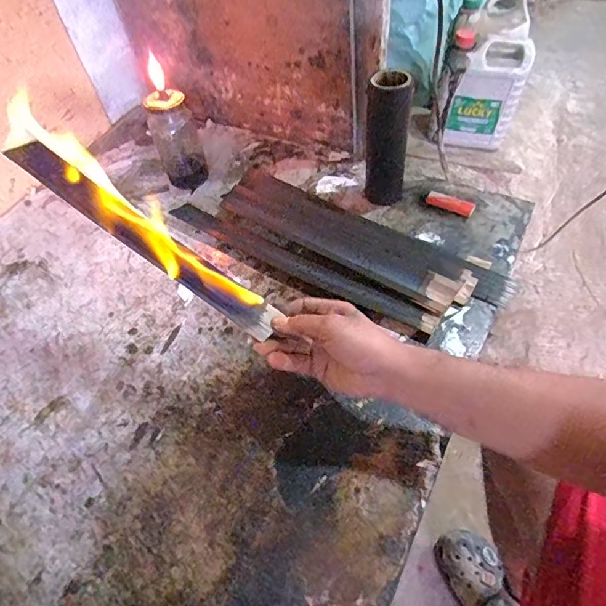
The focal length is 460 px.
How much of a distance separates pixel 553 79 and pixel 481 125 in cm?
42.2

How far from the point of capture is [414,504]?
0.430m

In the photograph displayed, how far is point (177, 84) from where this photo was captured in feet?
2.708

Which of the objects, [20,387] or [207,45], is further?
[207,45]

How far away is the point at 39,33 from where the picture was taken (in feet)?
2.320

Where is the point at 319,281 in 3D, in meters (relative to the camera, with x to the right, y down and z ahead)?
(0.022, -0.028, 0.595)

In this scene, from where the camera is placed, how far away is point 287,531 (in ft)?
1.401

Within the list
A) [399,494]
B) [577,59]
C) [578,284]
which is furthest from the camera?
[577,59]

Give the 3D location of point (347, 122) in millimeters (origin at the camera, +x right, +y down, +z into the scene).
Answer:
(70, -283, 719)

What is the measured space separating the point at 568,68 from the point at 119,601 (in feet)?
5.100

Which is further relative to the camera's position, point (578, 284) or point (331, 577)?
point (578, 284)

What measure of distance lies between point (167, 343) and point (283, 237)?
0.694 feet

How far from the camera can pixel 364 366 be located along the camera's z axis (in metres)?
0.416

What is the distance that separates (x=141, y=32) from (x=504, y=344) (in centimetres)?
95.6

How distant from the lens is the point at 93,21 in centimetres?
77.5

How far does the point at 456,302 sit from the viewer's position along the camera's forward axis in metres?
0.565

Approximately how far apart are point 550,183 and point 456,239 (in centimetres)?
69.1

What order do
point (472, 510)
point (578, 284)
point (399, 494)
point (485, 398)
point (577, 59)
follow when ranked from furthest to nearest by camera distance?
point (577, 59)
point (578, 284)
point (472, 510)
point (399, 494)
point (485, 398)

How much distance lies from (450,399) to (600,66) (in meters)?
1.306

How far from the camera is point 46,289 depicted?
2.102 feet

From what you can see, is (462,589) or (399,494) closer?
(399,494)

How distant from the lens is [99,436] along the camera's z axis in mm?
505

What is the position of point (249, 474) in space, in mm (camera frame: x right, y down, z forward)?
(-53, 172, 461)
